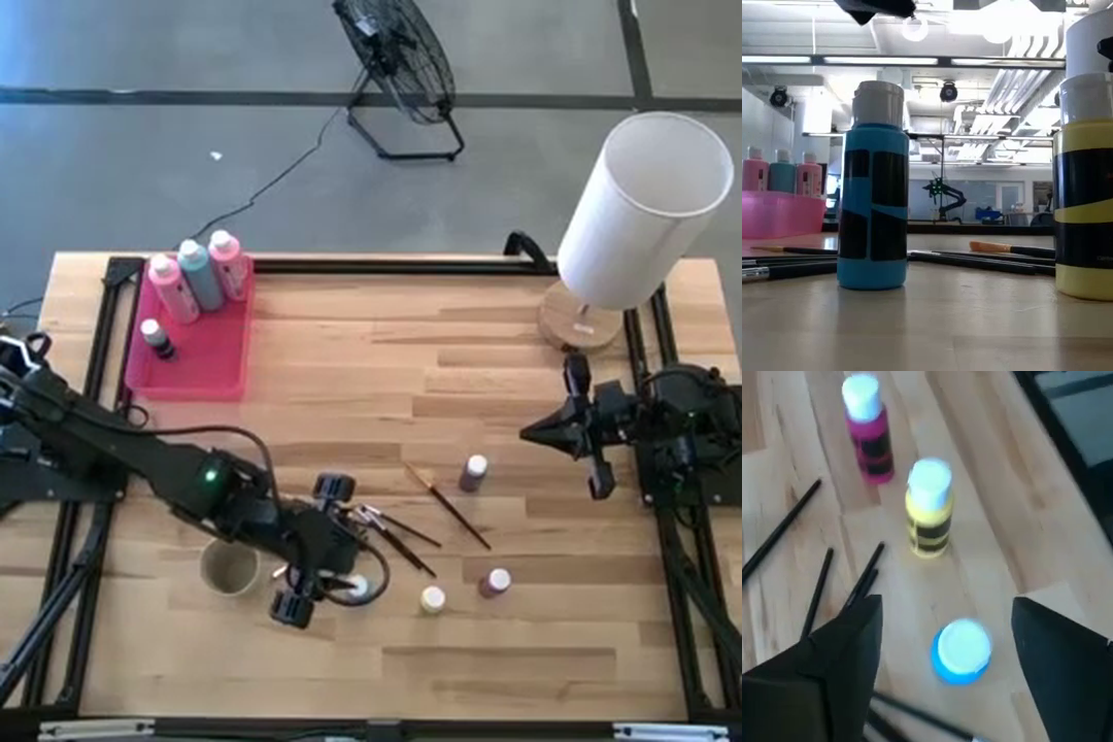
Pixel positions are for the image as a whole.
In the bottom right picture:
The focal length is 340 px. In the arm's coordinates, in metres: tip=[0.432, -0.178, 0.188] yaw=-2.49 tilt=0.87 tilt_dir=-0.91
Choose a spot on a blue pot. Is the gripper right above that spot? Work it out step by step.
Blue pot: pixel (962, 649)
Spot straight below the gripper: (943, 663)
Gap right in the picture: about 0.009 m
Gap up in the picture: about 0.006 m
Picture right, in the arm's axes = (cos(yaw), sin(yaw)) = (cos(-2.49), sin(-2.49)) = (-0.795, -0.606)
Picture up, in the arm's axes = (-sin(yaw), cos(yaw)) = (0.606, -0.795)
Move = gap right * picture right + gap up * picture up = 0.009 * (-0.795, -0.606) + 0.006 * (0.606, -0.795) = (-0.004, -0.010) m
Target = tip + move = (0.432, -0.178) + (-0.004, -0.010) = (0.428, -0.188) m
Length of the move = sqrt((-0.004)^2 + (-0.010)^2) = 0.011 m
Lined up (within 0.02 m)? 0.011 < 0.02, so yes
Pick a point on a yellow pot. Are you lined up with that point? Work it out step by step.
Yellow pot: pixel (929, 507)
Spot straight below the gripper: (943, 663)
Gap right in the picture: about -0.006 m
Gap up in the picture: about 0.100 m
Picture right, in the arm's axes = (cos(yaw), sin(yaw)) = (cos(-2.49), sin(-2.49)) = (-0.795, -0.606)
Picture up, in the arm's axes = (-sin(yaw), cos(yaw)) = (0.606, -0.795)
Move = gap right * picture right + gap up * picture up = -0.006 * (-0.795, -0.606) + 0.100 * (0.606, -0.795) = (0.065, -0.076) m
Target = tip + move = (0.432, -0.178) + (0.065, -0.076) = (0.497, -0.254) m
Length of the move = sqrt(0.065^2 + (-0.076)^2) = 0.100 m
Lined up (within 0.02 m)? 0.100 >= 0.02, so no
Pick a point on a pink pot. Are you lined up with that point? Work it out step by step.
Pink pot: pixel (868, 433)
Spot straight below the gripper: (943, 663)
Gap right in the picture: about -0.051 m
Gap up in the picture: about 0.175 m
Picture right, in the arm's axes = (cos(yaw), sin(yaw)) = (cos(-2.49), sin(-2.49)) = (-0.795, -0.606)
Picture up, in the arm's axes = (-sin(yaw), cos(yaw)) = (0.606, -0.795)
Move = gap right * picture right + gap up * picture up = -0.051 * (-0.795, -0.606) + 0.175 * (0.606, -0.795) = (0.147, -0.108) m
Target = tip + move = (0.432, -0.178) + (0.147, -0.108) = (0.579, -0.286) m
Length of the move = sqrt(0.147^2 + (-0.108)^2) = 0.182 m
Lined up (within 0.02 m)? 0.182 >= 0.02, so no
